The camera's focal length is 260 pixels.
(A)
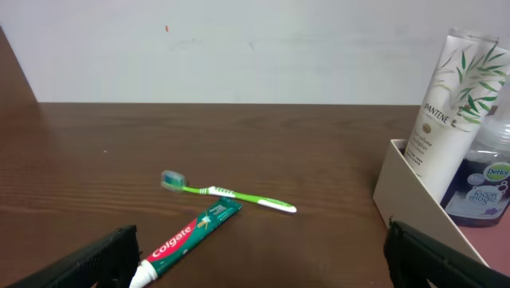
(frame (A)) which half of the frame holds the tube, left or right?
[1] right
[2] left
1

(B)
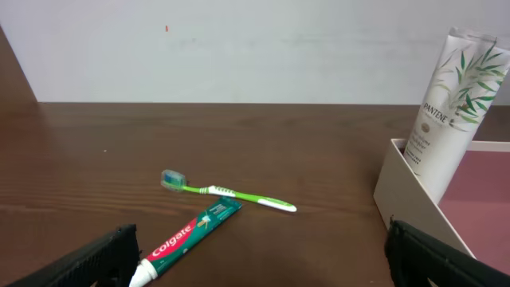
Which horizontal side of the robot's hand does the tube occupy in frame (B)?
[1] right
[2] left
1

